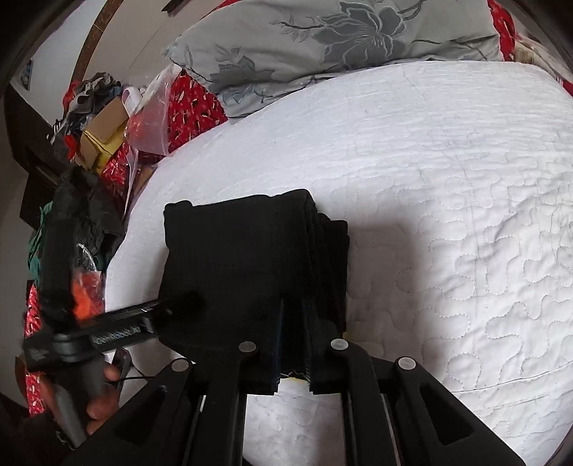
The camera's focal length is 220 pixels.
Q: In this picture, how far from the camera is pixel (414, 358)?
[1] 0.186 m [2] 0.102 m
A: 2
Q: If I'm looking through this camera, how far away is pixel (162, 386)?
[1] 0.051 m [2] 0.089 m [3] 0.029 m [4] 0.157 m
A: 1
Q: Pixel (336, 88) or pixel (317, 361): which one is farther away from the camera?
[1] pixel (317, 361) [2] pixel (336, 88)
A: 2
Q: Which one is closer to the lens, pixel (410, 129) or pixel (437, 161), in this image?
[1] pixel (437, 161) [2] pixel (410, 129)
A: 1
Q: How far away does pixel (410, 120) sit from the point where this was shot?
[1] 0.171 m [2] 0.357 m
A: 1
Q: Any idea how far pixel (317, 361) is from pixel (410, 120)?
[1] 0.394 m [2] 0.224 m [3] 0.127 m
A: 2
